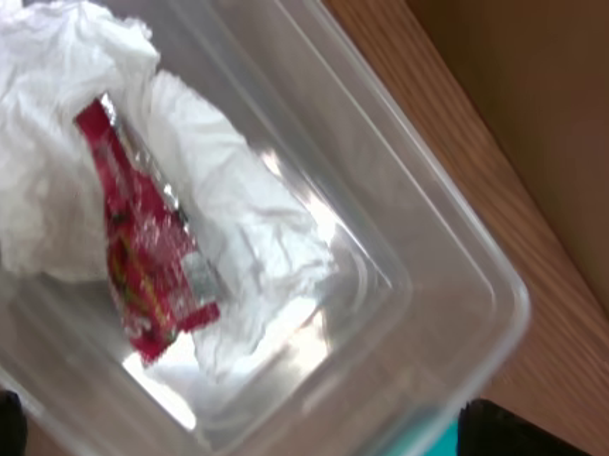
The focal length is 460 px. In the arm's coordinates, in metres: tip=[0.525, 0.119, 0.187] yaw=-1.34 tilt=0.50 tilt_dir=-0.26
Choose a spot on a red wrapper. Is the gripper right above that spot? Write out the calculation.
Red wrapper: pixel (160, 268)
Going straight down, the gripper lands at: (169, 311)
Error right in the image ~ -0.006 m
Error up in the image ~ 0.024 m
Image right, in the arm's axes = (cos(yaw), sin(yaw)) = (cos(-1.34), sin(-1.34)) = (0.229, -0.973)
Image up, in the arm's axes = (-sin(yaw), cos(yaw)) = (0.973, 0.229)
Move = error right * image right + error up * image up = -0.006 * (0.229, -0.973) + 0.024 * (0.973, 0.229) = (0.022, 0.011) m
New position = tip + move = (0.525, 0.119) + (0.022, 0.011) = (0.547, 0.130) m
Distance to move = sqrt(0.022**2 + 0.011**2) = 0.025 m
Lined up (within 0.02 m)? 0.025 >= 0.02, so no
